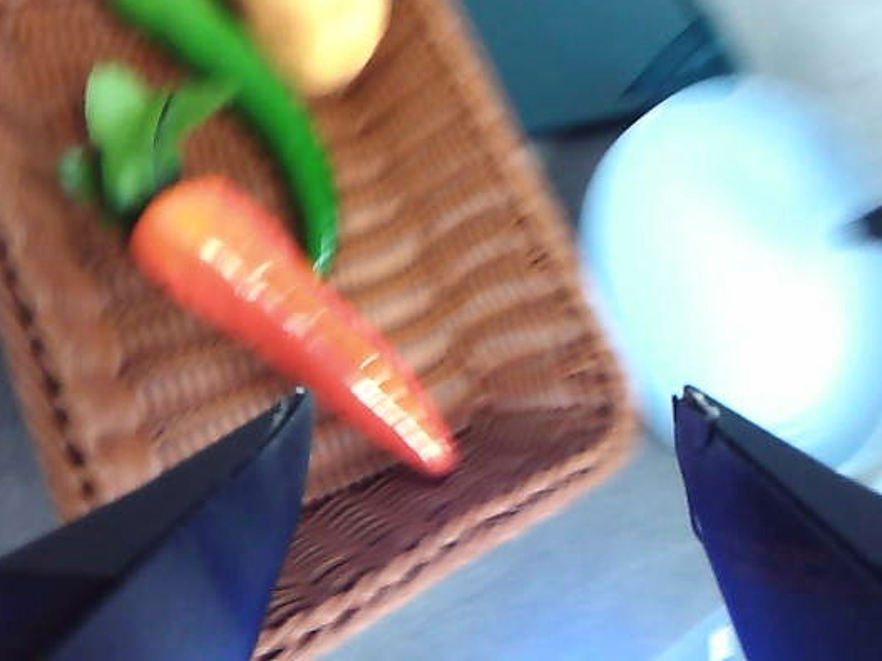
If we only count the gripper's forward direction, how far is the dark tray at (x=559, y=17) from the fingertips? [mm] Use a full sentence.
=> The forward offset of the dark tray at (x=559, y=17) from the gripper's fingertips along the gripper's pointing direction is 367 mm.
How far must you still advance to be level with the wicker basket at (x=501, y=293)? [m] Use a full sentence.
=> Measured along the approach axis, the fingertips are short of the wicker basket at (x=501, y=293) by 0.191 m.
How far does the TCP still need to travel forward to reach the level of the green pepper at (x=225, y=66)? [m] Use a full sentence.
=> Only counting the approach direction, the green pepper at (x=225, y=66) is forward of the fingertip plane by 0.196 m.
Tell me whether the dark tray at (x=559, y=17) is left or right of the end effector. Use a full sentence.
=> To bring the tool in line with the dark tray at (x=559, y=17), nudge it right.
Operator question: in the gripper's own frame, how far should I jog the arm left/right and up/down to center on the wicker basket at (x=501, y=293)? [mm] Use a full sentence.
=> To center the wicker basket at (x=501, y=293) on the tool axis, the gripper moves 1 mm to the right and 55 mm down.
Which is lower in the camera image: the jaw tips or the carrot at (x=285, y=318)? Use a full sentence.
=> In the camera image, the jaw tips appear lower than the carrot at (x=285, y=318).
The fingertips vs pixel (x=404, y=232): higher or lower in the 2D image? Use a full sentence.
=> The fingertips are lower in the 2D image.
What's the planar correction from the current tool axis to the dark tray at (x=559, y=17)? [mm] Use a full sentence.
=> The in-plane displacement from the gripper axis to the dark tray at (x=559, y=17) amounts to 36 mm to the right and 48 mm up.
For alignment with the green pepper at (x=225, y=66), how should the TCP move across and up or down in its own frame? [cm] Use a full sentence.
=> In the end effector's frame, pointing the fingers straight at the green pepper at (x=225, y=66) calls for a shift of 10.5 cm to the left and 3.8 cm up.
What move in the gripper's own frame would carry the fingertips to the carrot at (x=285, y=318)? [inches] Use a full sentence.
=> In the end effector's own frame, reaching the carrot at (x=285, y=318) takes a move of 2.9 in to the left, 1.5 in down and 5.2 in forward.
